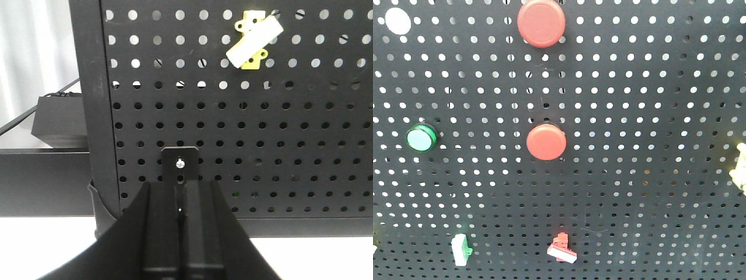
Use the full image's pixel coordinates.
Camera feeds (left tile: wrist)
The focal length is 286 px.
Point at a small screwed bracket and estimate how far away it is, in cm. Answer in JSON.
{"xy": [180, 160], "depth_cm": 22.9}
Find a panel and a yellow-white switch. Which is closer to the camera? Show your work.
Panel: at (291, 146), depth ≈ 22.5 cm
Yellow-white switch: at (252, 38), depth ≈ 18.0 cm
Comparison: 18.0 < 22.5
Answer: yellow-white switch
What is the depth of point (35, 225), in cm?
28.0
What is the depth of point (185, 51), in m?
0.200
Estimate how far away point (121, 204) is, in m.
0.246
